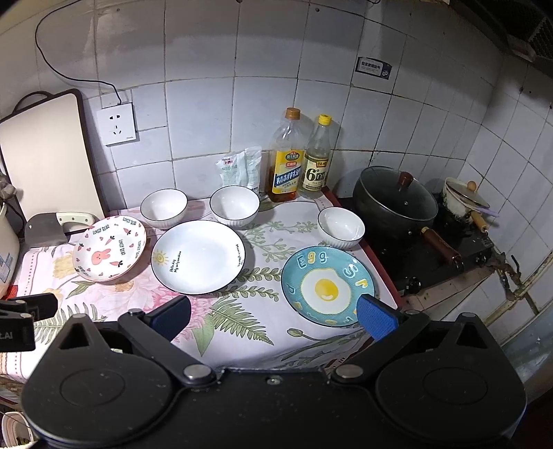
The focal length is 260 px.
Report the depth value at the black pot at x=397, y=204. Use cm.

60.7

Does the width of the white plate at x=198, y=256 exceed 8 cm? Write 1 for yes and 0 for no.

1

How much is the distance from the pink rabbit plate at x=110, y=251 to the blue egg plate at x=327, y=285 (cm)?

51.2

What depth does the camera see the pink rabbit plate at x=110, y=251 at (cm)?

52.8

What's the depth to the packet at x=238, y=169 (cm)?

63.7

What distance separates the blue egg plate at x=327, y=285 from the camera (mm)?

540

